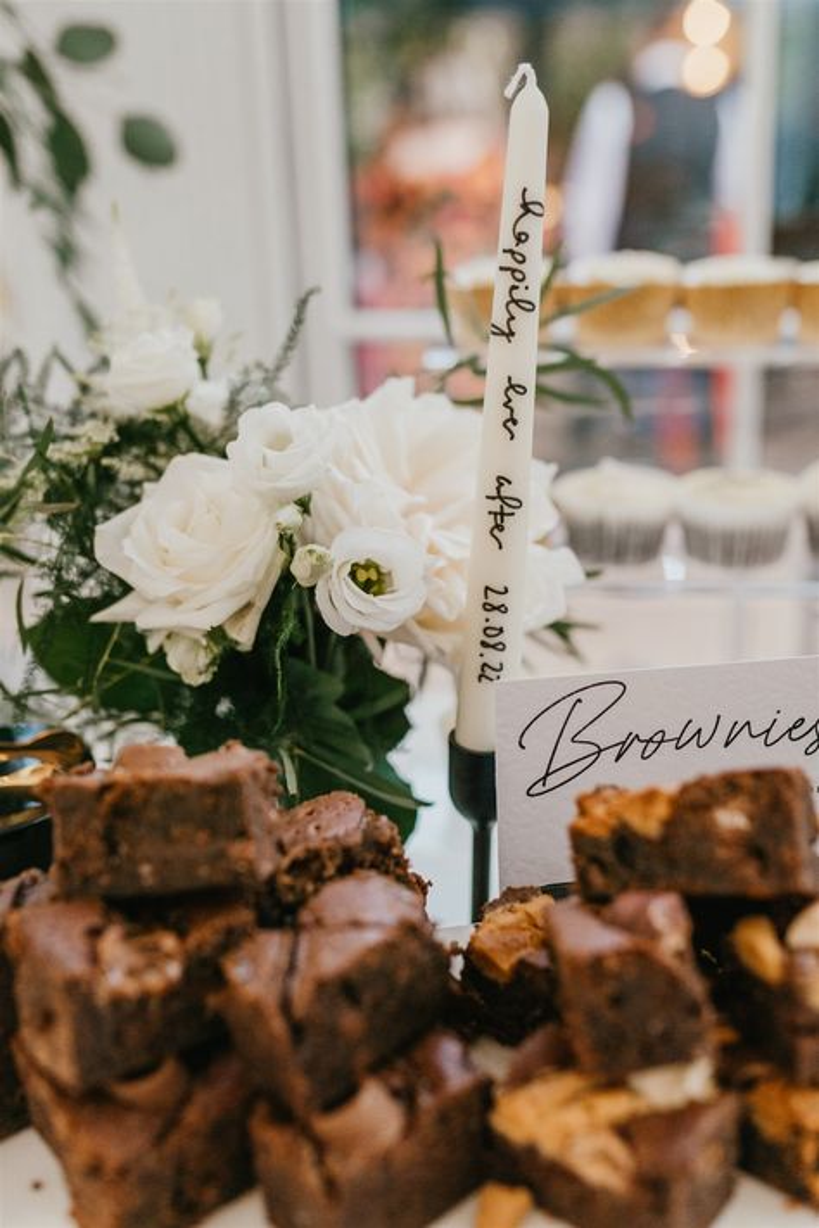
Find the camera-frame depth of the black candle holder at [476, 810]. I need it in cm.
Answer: It's 58.6 centimeters away.
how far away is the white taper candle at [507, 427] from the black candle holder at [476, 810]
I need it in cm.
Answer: That's roughly 13.5 centimeters.
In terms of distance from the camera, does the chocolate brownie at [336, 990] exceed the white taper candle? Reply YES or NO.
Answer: NO
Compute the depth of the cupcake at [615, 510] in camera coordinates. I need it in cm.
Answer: Somewhere near 107.1 centimeters.
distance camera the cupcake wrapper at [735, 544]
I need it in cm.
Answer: Estimated at 109.2 centimeters.
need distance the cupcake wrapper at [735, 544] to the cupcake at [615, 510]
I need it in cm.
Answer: roughly 8.4 centimeters
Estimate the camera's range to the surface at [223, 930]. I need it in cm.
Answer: 47.0 centimeters.
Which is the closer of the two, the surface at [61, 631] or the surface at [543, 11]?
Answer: The closer one is the surface at [61, 631].
